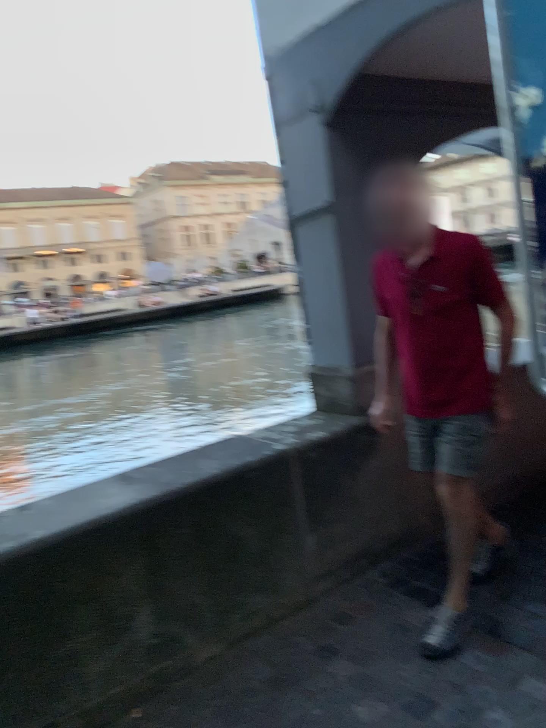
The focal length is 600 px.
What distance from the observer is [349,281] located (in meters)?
2.79

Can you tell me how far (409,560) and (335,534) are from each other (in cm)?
39

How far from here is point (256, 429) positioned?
272 cm

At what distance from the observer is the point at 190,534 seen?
2.21 metres

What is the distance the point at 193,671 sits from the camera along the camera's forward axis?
219 cm

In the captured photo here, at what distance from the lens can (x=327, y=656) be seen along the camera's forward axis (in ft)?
7.12

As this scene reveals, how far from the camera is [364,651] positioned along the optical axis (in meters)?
2.17

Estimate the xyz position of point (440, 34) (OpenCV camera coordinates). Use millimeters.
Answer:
(672, -1279, 2387)

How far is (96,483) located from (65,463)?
1.08ft

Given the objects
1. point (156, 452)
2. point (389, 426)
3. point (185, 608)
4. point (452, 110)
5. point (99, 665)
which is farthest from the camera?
point (452, 110)

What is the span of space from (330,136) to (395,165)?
431 mm

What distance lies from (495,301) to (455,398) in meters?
0.36

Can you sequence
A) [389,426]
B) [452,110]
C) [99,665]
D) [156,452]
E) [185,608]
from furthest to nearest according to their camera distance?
[452,110] > [389,426] > [156,452] > [185,608] > [99,665]

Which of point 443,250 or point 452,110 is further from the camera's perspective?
point 452,110

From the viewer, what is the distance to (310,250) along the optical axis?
2.79 m

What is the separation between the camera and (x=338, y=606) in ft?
8.09

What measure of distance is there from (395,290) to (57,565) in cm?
147

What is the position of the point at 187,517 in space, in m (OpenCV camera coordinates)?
(-0.31, 0.59, 2.21)

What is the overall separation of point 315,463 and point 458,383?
0.73 m

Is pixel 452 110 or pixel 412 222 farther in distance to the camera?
pixel 452 110

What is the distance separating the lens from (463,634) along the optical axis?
7.10 feet

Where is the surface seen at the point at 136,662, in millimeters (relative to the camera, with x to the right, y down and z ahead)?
(-471, 1068, 2092)
